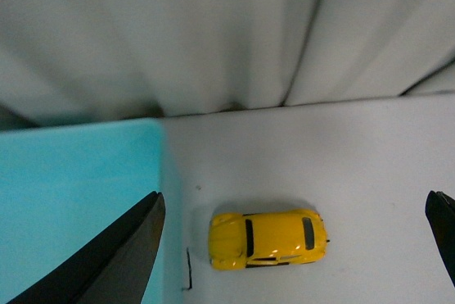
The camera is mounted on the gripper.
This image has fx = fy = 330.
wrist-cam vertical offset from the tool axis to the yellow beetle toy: Down 13.8 centimetres.
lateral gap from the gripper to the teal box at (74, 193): Left 18.3 centimetres.
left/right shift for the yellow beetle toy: Left 0.4 centimetres.
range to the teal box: 30.2 centimetres.
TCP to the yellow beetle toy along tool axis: 10.2 centimetres.
